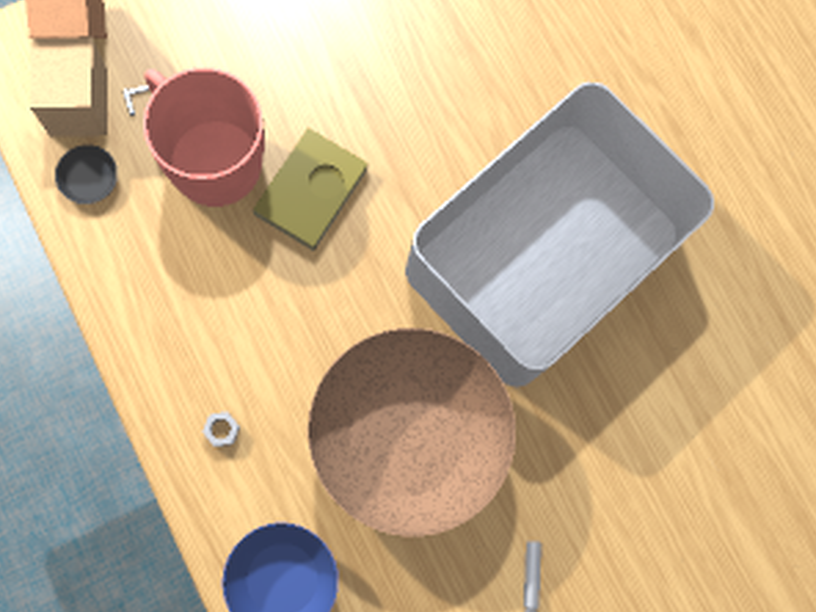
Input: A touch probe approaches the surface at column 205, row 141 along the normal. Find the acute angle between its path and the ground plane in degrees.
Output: 89
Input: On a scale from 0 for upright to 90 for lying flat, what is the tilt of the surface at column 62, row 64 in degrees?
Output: 90
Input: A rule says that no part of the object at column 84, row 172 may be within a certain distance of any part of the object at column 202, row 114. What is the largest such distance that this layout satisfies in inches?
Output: 1.6
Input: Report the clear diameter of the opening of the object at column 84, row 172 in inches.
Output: 2.0
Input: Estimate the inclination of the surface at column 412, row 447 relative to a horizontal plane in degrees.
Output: 0
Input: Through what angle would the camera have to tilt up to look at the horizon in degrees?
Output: 77
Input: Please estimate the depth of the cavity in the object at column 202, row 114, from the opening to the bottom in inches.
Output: 3.4
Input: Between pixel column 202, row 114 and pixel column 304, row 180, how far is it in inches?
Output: 4.2
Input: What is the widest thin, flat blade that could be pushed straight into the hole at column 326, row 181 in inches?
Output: 1.2
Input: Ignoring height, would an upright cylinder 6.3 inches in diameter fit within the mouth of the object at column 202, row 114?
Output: no
